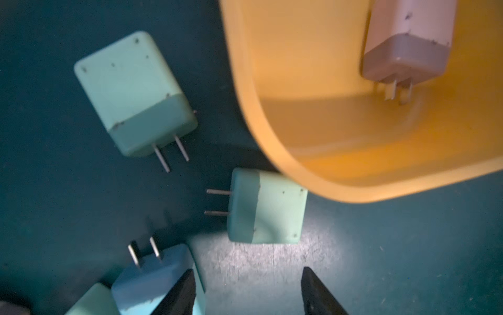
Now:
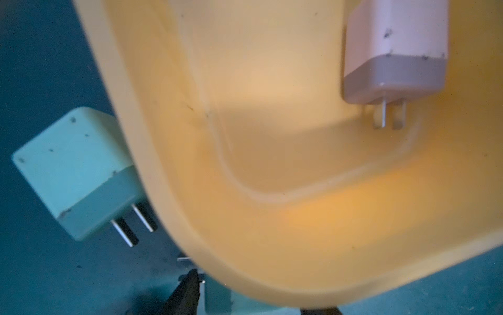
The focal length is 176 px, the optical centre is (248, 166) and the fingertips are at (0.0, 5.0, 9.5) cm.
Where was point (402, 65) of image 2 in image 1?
[416, 45]
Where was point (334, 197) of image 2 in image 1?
[346, 155]
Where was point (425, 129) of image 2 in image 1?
[423, 111]
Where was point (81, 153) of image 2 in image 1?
[140, 72]
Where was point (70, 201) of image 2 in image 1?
[124, 115]
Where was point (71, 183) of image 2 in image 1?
[127, 98]
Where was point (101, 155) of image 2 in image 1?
[156, 78]
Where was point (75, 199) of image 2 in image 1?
[129, 113]
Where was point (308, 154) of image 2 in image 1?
[326, 118]
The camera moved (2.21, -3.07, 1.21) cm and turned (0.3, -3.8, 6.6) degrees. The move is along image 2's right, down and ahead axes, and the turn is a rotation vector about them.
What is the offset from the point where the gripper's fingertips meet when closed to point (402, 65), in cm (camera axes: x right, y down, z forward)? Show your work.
Match in image 1: (416, 45)
Lens distortion: small
With the camera's turn undone = (416, 45) rotated by (-0.3, 3.8, -6.6) degrees = (423, 18)
Parallax in y = 18 - 65 = -47 px
Pixels from centre = 18 - 166 = -148 px
Depth = (focal length · move down - pixels from centre · move ahead) / parallax = (176 · (-3.07) - (-148) · 1.21) / (-47) = (-540.32 - (-179.08)) / (-47) = -361.24 / (-47) = 7.7 cm
Right of the camera ≈ 6.7 cm
Down from the camera ≈ -4.1 cm
Offset = (right, down, depth) - fingertips = (6.7, -4.1, 7.7) - (0.0, 5.0, 9.5) = (6.7, -9.1, -1.8) cm
Between the fingers? no
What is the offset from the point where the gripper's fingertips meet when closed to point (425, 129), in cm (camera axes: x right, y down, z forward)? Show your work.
Match in image 1: (423, 111)
Lens distortion: small
With the camera's turn undone = (423, 111) rotated by (-0.3, 3.8, -6.6) degrees = (439, 86)
Parallax in y = 86 - 129 = -43 px
Pixels from centre = 86 - 166 = -80 px
Depth = (focal length · move down - pixels from centre · move ahead) / parallax = (176 · (-3.07) - (-80) · 1.21) / (-43) = (-540.32 - (-96.8)) / (-43) = -443.52 / (-43) = 10.3 cm
Right of the camera = (x - centre x) · depth / focal length = (425 - 248) · 10.3 / 176 = 10.4 cm
Down from the camera = (y - centre y) · depth / focal length = (129 - 166) · 10.3 / 176 = -2.2 cm
Offset = (right, down, depth) - fingertips = (10.4, -2.2, 10.3) - (0.0, 5.0, 9.5) = (10.4, -7.2, 0.8) cm
Between the fingers? no
